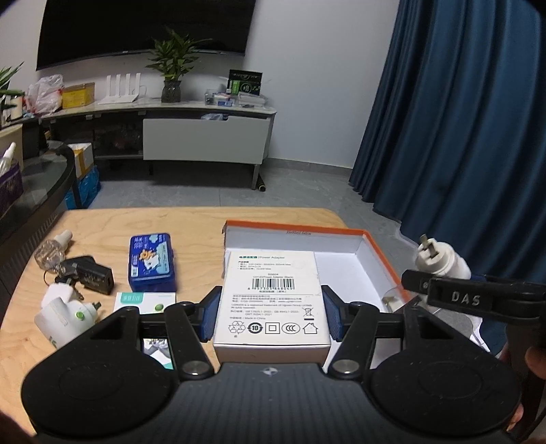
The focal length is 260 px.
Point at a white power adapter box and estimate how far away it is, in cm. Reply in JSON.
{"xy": [272, 313], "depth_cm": 12.1}
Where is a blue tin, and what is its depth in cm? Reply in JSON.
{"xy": [150, 252], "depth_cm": 29.6}
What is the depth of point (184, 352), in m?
0.07
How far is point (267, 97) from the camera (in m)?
1.43
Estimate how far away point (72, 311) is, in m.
0.18
